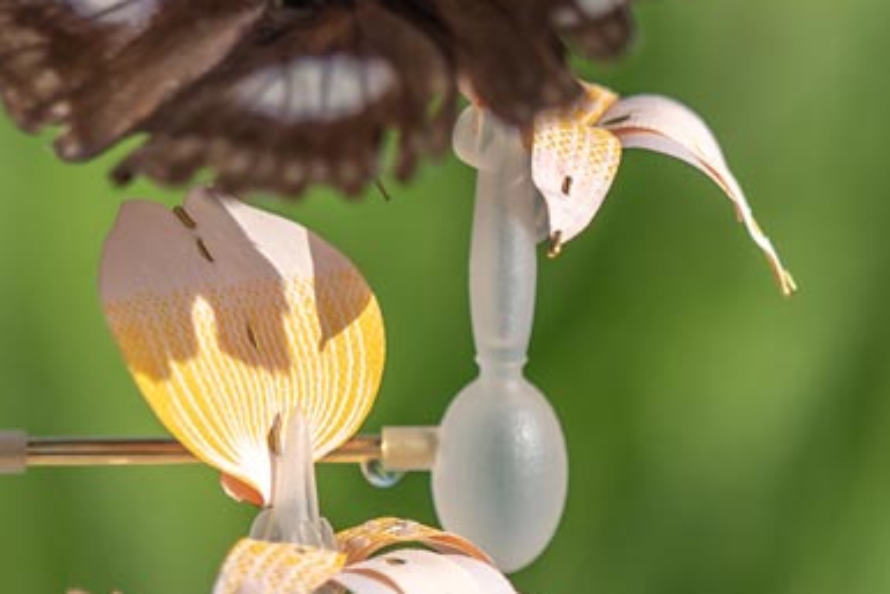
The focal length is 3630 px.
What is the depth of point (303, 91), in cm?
34.0
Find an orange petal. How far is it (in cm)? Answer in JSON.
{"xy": [239, 329], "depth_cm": 38.2}
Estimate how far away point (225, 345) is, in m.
0.38
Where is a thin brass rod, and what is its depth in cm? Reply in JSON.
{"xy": [172, 454], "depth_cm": 39.6}
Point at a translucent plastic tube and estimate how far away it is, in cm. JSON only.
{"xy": [502, 401], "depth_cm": 39.2}
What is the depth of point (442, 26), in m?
0.34
